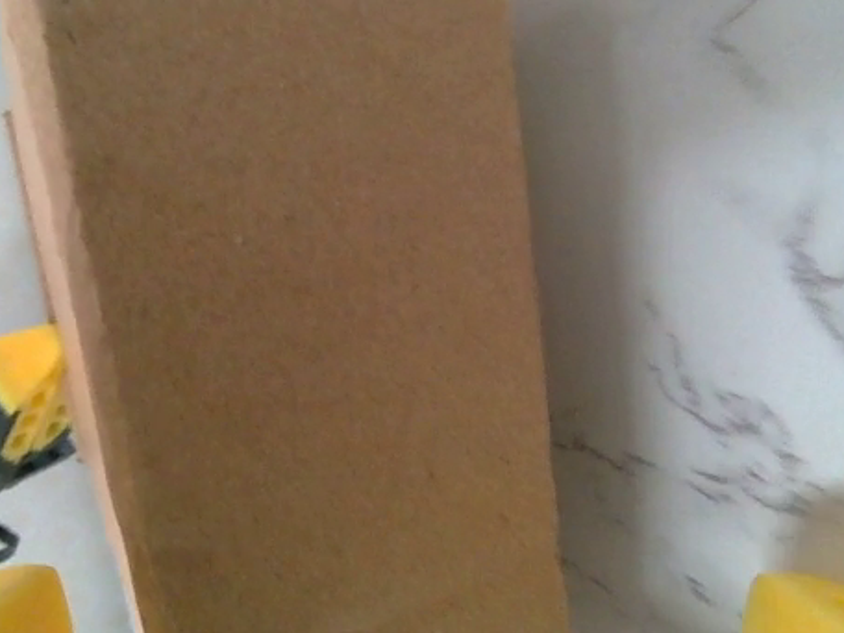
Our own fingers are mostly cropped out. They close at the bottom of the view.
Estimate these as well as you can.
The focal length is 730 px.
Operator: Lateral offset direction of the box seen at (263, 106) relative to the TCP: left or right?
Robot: Left
